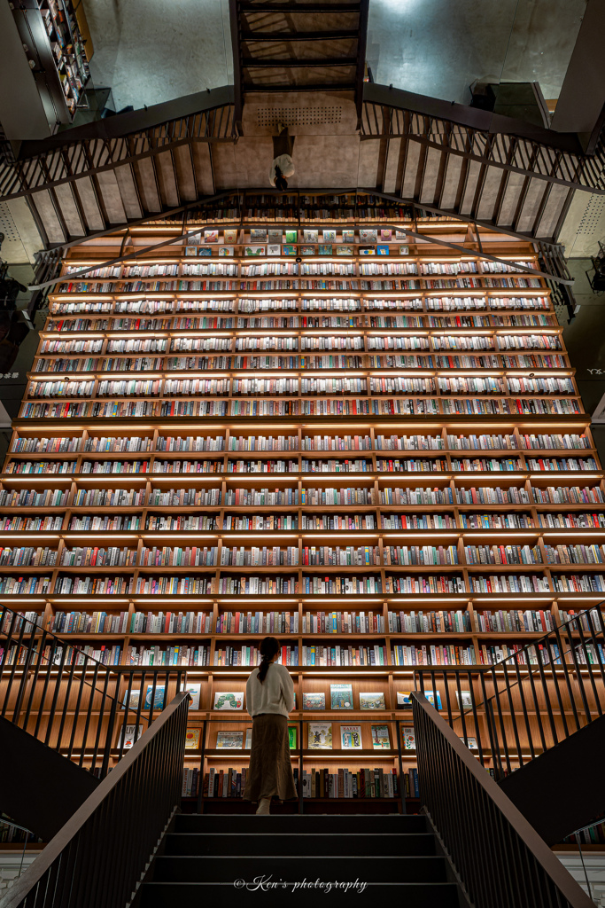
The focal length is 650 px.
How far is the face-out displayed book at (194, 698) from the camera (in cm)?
460.5
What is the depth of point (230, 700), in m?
4.578
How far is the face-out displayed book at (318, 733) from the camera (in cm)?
442.6
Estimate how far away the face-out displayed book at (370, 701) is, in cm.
454.7
